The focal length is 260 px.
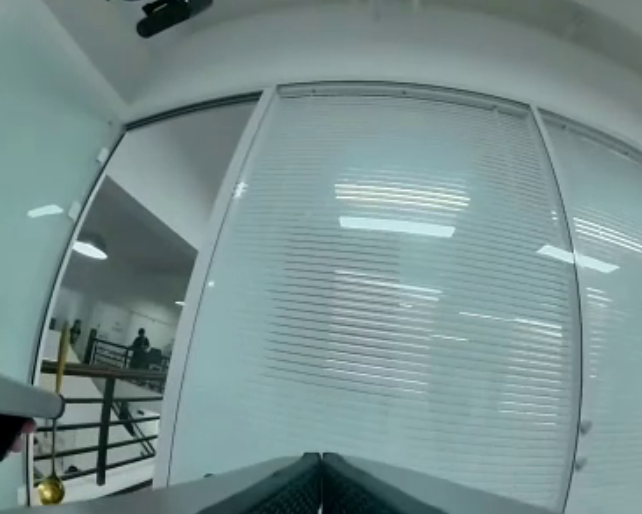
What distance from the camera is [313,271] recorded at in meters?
0.723

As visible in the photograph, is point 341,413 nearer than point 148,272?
Yes

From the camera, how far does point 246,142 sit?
97.7 cm

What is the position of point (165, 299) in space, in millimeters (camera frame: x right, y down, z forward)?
(-2109, 495, 3269)

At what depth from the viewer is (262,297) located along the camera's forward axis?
0.709 m

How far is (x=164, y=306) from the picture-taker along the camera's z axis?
129.54 inches

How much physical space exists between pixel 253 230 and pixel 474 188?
693 millimetres

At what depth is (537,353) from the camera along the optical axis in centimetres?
53.2

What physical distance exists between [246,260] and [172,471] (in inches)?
25.28

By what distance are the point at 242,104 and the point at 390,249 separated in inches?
39.40

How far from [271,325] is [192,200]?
1.863 meters

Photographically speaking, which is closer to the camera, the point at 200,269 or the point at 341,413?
the point at 341,413

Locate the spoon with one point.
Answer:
(53,485)

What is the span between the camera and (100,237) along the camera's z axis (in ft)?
8.371

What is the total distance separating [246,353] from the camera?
25.30 inches

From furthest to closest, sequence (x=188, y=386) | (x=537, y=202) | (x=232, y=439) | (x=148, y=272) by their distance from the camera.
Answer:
1. (x=148, y=272)
2. (x=537, y=202)
3. (x=188, y=386)
4. (x=232, y=439)

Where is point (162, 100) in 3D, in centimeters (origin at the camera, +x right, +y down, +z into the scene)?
(-84.0, -88.9, 128.6)

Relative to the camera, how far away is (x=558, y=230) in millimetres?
676
